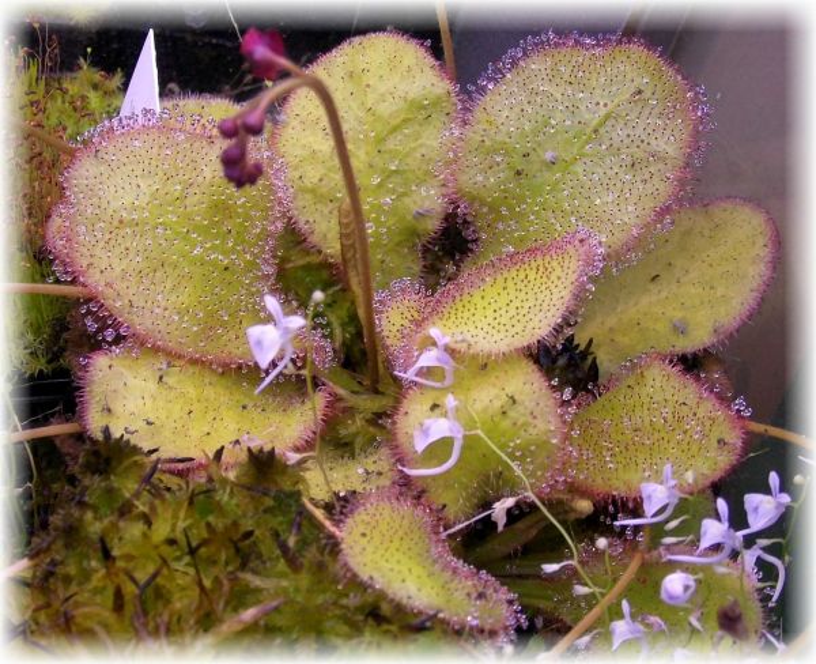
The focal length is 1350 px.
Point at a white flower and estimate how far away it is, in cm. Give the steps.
Location: (274, 339)
Edges: (256, 393), (279, 304)
Apparent size = sqrt((279 - 256)**2 + (393 - 304)**2) = 92 px
Actual size ~ 1.3 cm
Depth = focal length * actual size / apparent size = 1350 * 1.3 / 92 = 19.1 cm
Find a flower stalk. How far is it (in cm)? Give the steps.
Location: (350, 191)
Edges: (284, 57), (377, 387)
Apparent size = sqrt((377 - 284)**2 + (387 - 57)**2) = 343 px
Actual size ~ 4.7 cm
Depth = focal length * actual size / apparent size = 1350 * 4.7 / 343 = 18.5 cm
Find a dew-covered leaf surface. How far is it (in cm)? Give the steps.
Location: (378, 150)
Edges: (376, 289), (378, 33)
Apparent size = sqrt((378 - 376)**2 + (289 - 33)**2) = 256 px
Actual size ~ 4.4 cm
Depth = focal length * actual size / apparent size = 1350 * 4.4 / 256 = 23.2 cm
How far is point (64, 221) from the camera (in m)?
0.223
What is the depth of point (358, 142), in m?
0.231
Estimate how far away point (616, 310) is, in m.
0.235
